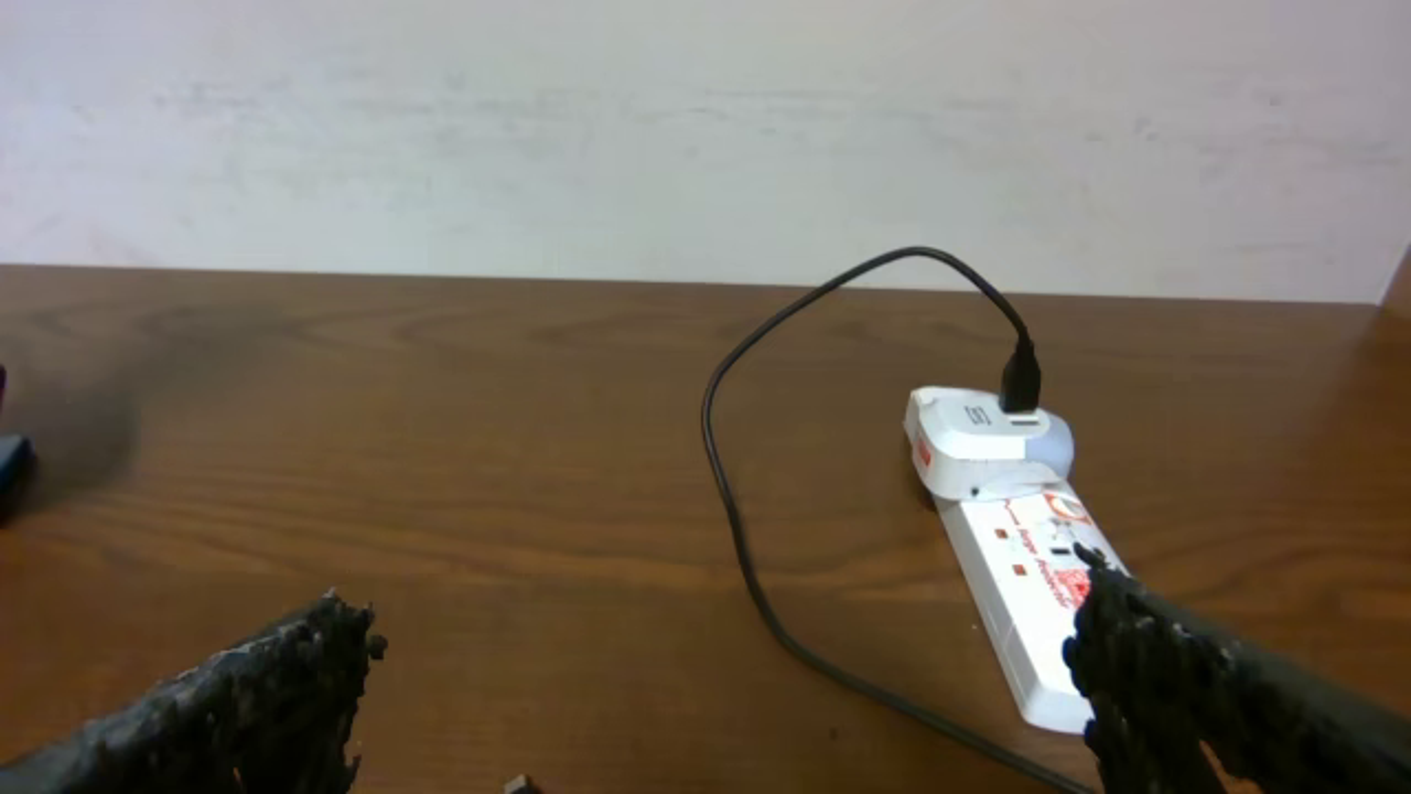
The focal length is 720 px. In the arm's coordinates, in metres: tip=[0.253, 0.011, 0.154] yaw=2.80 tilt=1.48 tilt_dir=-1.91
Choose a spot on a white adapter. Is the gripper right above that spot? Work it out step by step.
White adapter: at (993, 459)
Where the gripper would land: below the image
Offset right in the image ≈ 0.135 m
Offset up in the image ≈ 0.208 m
Image right, in the arm's axes = (cos(yaw), sin(yaw)) = (cos(2.80), sin(2.80)) = (-0.942, 0.335)
Image up, in the arm's axes = (-sin(yaw), cos(yaw)) = (-0.335, -0.942)
Move = offset right × image right + offset up × image up = 0.135 × (-0.942, 0.335) + 0.208 × (-0.335, -0.942) = (-0.197, -0.151) m
Target = tip + move = (0.253, 0.011) + (-0.197, -0.151) = (0.056, -0.140) m
Length of the move = √((-0.197)² + (-0.151)²) = 0.248 m
Lined up (within 0.02 m)? 0.248 ≥ 0.02, so no
